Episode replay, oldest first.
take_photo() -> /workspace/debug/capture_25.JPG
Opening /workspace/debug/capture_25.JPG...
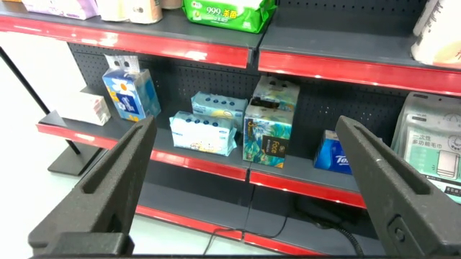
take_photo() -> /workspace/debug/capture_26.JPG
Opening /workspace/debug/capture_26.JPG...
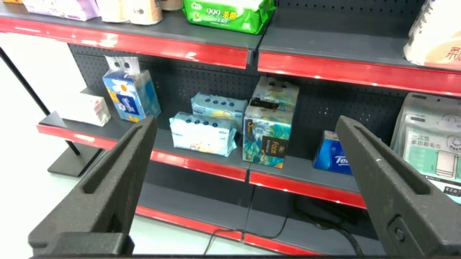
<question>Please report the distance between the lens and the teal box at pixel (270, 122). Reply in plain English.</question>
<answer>It's roughly 62.7 cm from the lens.</answer>
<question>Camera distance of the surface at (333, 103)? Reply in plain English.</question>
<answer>I'd say 81.4 cm.</answer>
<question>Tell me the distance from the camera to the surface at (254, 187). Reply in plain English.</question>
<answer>Maybe 109.0 cm.</answer>
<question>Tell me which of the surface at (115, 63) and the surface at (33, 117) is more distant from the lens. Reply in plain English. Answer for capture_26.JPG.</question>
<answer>Farther: the surface at (33, 117)</answer>
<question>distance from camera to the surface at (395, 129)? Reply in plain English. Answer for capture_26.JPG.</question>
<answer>About 75.3 cm from the camera.</answer>
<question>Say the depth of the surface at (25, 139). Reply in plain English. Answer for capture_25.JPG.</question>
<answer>Roughly 152.3 cm.</answer>
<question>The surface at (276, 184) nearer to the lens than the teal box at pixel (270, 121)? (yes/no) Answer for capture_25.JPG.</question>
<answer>no</answer>
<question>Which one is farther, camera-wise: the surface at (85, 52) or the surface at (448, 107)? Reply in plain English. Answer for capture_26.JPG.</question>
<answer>The surface at (85, 52) is more distant.</answer>
